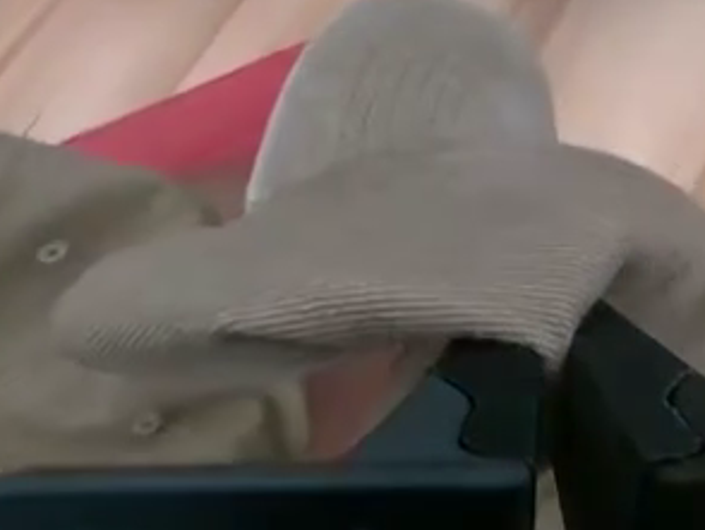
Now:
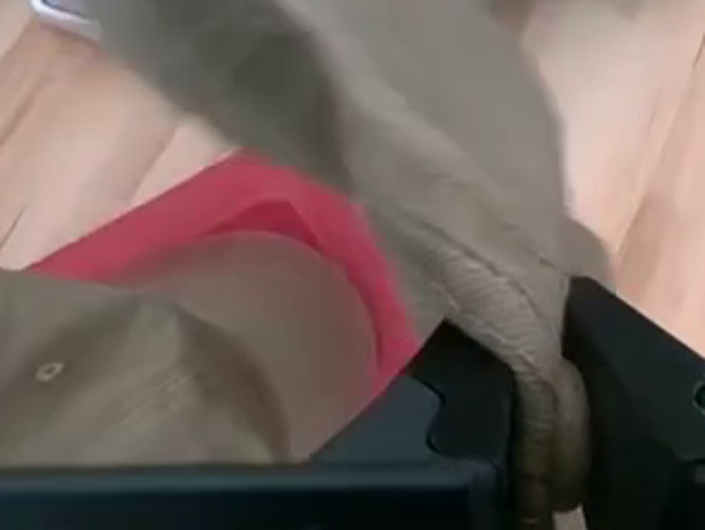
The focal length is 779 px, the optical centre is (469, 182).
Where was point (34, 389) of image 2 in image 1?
[33, 272]
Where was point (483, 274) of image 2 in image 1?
moved
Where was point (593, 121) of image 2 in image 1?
[655, 77]
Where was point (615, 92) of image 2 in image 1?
[679, 50]
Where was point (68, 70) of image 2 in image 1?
out of view
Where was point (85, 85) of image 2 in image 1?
out of view
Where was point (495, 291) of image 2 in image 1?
moved
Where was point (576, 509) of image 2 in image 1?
on the gripper
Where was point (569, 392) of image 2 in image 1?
on the gripper
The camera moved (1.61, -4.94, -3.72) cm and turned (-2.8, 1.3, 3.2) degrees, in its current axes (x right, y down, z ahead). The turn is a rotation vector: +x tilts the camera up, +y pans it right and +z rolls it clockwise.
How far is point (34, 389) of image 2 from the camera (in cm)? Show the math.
Match in image 1: (33, 272)
Lens distortion: small
Without the rotation = (33, 272) rotated by (2.8, -1.3, -3.2) degrees = (17, 259)
Shift in y = 259 − 389 = -130 px
Pixels from centre = 259 − 182 = 77 px
Depth = (focal length × move down − pixels from centre × move ahead) / shift = (779 × (-4.94) − 77 × (-3.72)) / (-130) = (-3848.26 − (-286.44)) / (-130) = -3561.82 / (-130) = 27.4 cm
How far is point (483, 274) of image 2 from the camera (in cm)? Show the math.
Match in image 1: it moved, so can't triangulate
Depth by eye ≈ 8.5 cm
